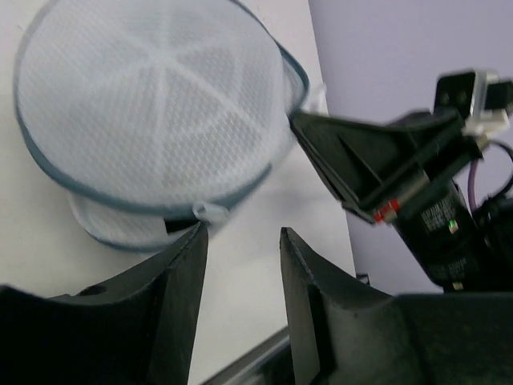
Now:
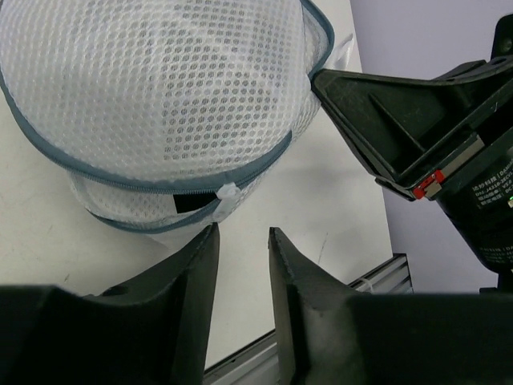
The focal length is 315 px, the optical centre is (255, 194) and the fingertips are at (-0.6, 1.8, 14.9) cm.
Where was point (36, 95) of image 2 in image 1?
[50, 127]
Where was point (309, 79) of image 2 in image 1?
[288, 118]
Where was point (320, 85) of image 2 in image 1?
[297, 124]
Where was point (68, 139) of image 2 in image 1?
[77, 167]
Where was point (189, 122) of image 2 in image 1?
[186, 153]
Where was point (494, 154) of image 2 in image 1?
[437, 187]
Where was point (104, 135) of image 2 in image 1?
[110, 163]
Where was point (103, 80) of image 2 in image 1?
[112, 116]
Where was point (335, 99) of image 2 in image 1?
[310, 137]
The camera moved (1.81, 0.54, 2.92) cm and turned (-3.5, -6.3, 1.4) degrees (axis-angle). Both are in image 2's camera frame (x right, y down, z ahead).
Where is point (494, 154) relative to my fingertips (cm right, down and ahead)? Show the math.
Match in image 1: (437, 187)
Lens distortion: small
Without the rotation = (437, 187) rotated by (3.5, 6.3, -1.4) degrees = (487, 161)
Shift in x = 487 - 494 = -7 px, too small to triangulate
Estimated depth ≈ 17.9 cm
Right of the camera ≈ 13.8 cm
Down from the camera ≈ -2.3 cm
From the fingertips = (right, down, depth) - fingertips = (13.8, -2.3, 17.9) - (-0.6, 1.8, 14.9) = (14.4, -4.1, 3.0) cm
Is that point where the fingertips would close? no
